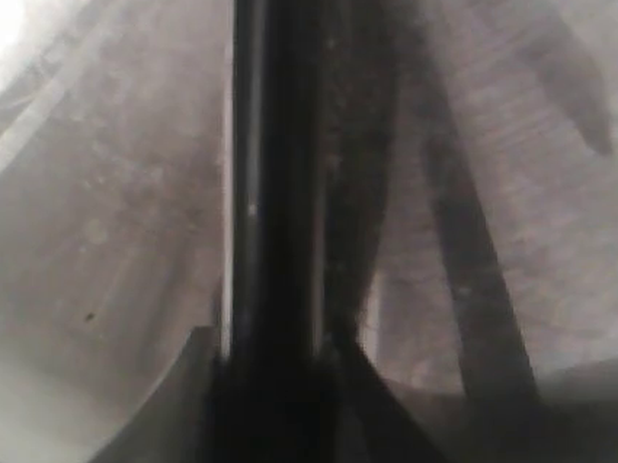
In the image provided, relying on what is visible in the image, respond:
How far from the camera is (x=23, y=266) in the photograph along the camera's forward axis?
0.430 ft

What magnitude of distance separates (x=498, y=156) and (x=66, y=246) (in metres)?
0.077

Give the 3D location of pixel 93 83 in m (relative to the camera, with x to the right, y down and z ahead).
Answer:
(-0.035, -0.024, 0.116)

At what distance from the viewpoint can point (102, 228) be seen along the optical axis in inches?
5.05

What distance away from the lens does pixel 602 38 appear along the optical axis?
0.107 meters

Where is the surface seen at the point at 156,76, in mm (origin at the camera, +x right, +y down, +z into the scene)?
(-25, -25, 116)

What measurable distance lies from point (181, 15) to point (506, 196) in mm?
60

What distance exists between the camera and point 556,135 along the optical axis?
114 millimetres

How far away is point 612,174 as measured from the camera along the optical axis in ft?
0.379

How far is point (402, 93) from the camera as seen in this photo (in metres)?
0.108

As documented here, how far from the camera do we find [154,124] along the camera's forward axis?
12.0 cm

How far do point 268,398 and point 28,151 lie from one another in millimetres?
61

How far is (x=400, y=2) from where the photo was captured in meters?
0.103

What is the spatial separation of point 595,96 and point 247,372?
0.216ft

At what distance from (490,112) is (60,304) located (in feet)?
0.277

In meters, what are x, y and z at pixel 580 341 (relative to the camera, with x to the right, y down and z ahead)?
(0.045, 0.018, 0.123)

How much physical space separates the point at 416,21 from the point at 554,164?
0.033m

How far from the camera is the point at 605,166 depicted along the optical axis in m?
0.115
